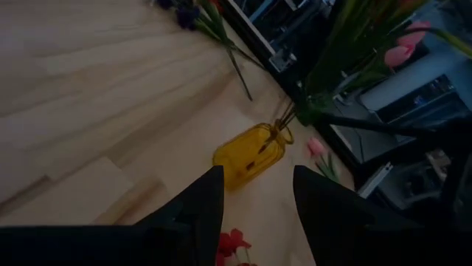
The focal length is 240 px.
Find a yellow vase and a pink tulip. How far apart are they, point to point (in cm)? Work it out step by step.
Yellow vase: pixel (246, 155), depth: about 31.1 cm
Pink tulip: pixel (317, 148), depth: about 59.8 cm
Offset in the image plane: about 18.9 cm
Depth offset = 59.8 - 31.1 = 28.7 cm
Distance = sqrt(offset in the image plane^2 + depth offset^2) = sqrt(18.9^2 + 28.7^2) = 34.4 cm
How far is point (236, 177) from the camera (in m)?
0.322
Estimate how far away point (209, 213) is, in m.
0.076
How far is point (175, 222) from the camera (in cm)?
5.8
